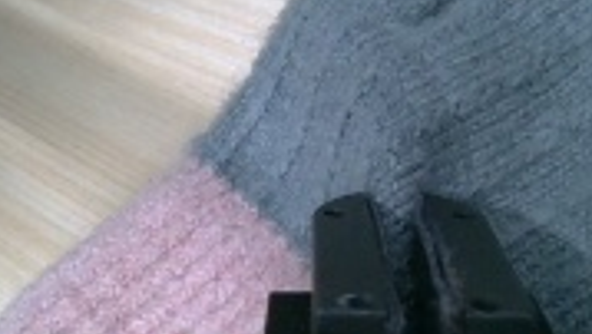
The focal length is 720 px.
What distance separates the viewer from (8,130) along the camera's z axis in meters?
0.20

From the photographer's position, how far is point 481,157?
0.338 ft

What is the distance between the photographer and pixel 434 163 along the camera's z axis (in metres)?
0.10

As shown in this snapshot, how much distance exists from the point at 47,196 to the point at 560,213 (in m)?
0.13

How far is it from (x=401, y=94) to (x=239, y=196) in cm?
3.0

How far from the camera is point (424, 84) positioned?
0.342 feet

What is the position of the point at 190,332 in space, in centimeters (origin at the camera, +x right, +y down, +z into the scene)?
(-1.5, 2.4, 10.5)

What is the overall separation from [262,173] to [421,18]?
1.36 inches

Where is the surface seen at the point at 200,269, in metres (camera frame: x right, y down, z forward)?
(-0.014, 0.015, 0.108)

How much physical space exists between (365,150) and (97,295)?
0.159 ft

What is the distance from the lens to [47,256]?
0.598ft

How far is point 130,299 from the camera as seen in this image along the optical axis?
0.11 m

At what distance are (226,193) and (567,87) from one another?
5.4 cm

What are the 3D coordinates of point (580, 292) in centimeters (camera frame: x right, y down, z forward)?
(4.1, 1.8, 10.1)

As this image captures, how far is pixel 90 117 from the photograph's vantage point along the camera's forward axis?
0.19m

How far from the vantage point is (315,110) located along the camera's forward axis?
115 millimetres

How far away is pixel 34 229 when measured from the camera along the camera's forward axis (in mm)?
186
